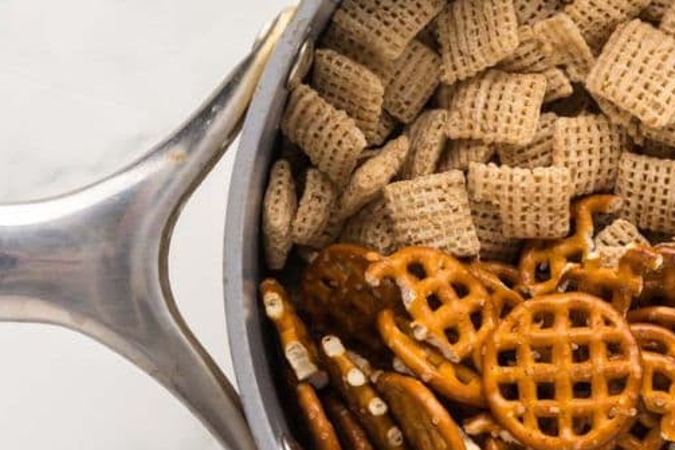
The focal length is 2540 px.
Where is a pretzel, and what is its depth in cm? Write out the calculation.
Position in the image: (562, 372)
Edge pixels: (541, 294), (581, 449)
Span in the image = sqrt((581 - 541)**2 + (449 - 294)**2) = 160 px
Physical span ~ 3.3 cm
Distance = focal length * physical span / span in the image = 2540 * 3.3 / 160 = 52.4 cm
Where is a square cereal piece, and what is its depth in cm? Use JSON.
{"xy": [646, 74], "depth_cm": 54.1}
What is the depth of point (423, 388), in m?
0.521
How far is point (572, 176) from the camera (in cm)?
54.6
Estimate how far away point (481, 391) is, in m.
0.527
